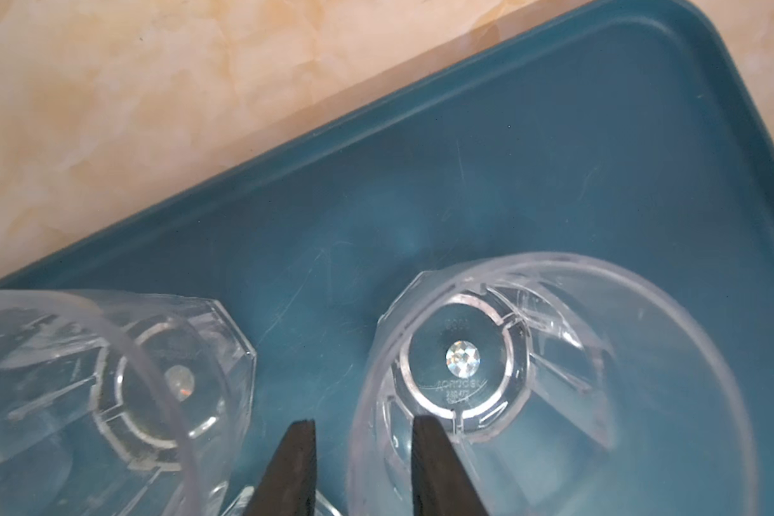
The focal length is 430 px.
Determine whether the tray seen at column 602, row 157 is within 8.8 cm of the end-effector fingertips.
No.
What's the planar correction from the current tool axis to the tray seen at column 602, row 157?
Right by 10.4 cm / up by 2.3 cm.
